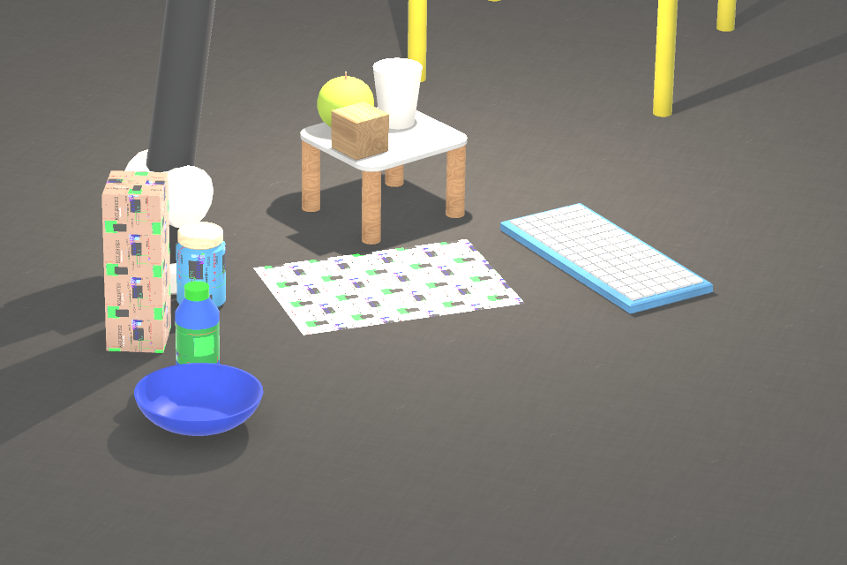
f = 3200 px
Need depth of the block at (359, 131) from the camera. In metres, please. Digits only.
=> 4.18
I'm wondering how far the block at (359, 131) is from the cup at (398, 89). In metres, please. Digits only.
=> 0.11
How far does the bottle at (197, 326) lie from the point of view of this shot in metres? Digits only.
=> 3.83
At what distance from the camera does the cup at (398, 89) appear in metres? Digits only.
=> 4.27
